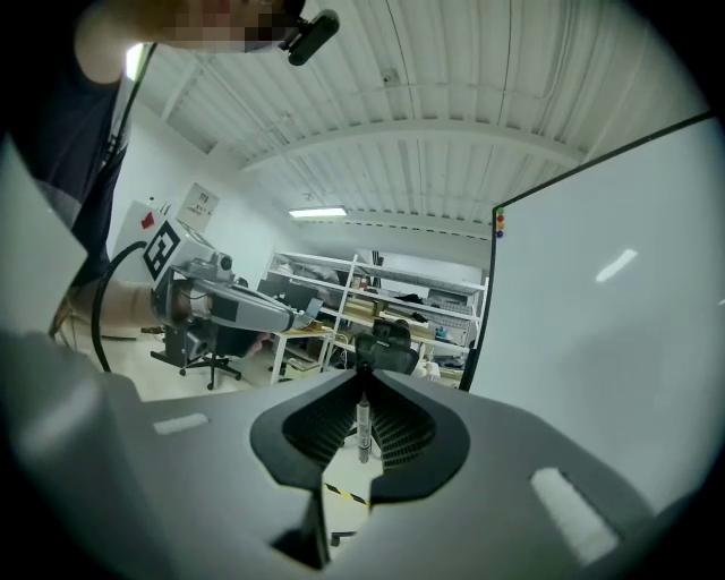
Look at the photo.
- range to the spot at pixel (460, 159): 1.4 metres.
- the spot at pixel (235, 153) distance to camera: 1.9 metres.
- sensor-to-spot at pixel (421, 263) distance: 4.6 metres.
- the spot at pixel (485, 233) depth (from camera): 2.2 metres.
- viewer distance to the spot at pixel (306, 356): 2.4 metres.
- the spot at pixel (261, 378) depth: 1.7 metres.
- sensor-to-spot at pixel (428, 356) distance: 1.9 metres.
